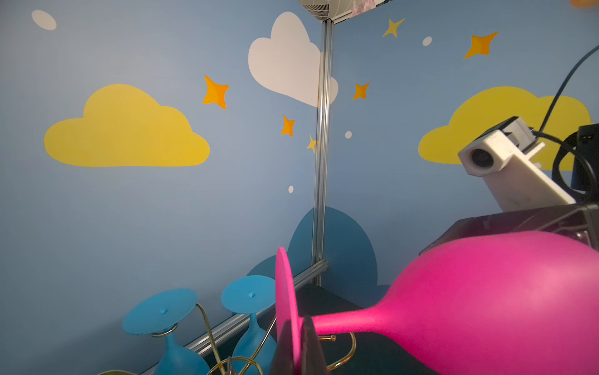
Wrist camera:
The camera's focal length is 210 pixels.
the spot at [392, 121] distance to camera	66 centimeters
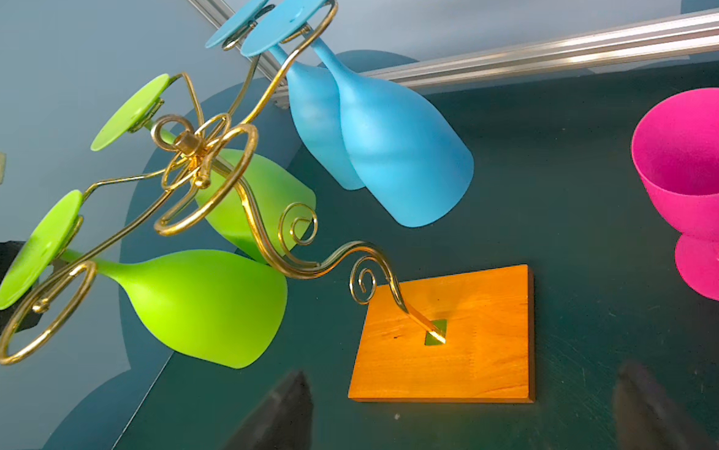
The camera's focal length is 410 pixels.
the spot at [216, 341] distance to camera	38 centimeters
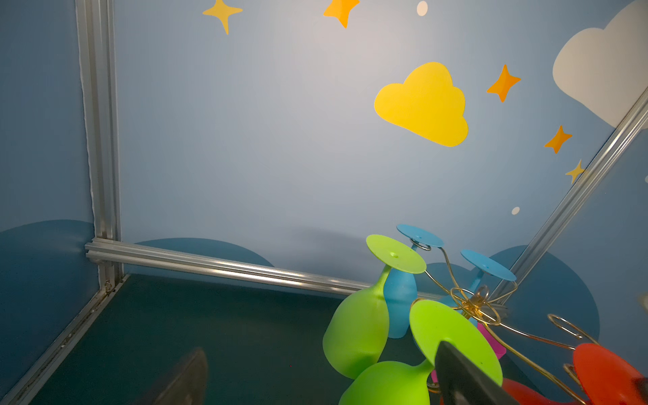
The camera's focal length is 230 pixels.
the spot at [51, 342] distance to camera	38 centimeters
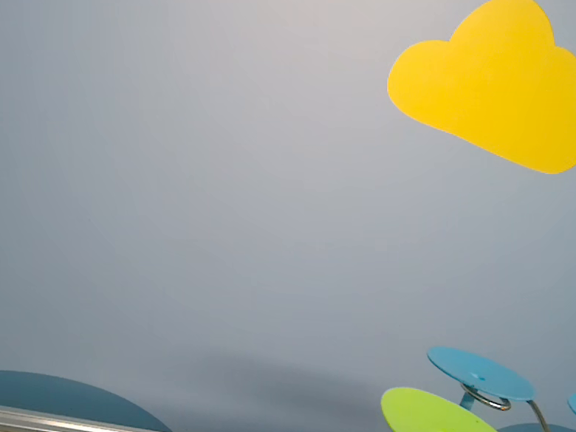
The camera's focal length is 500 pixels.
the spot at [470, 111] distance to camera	56 centimeters
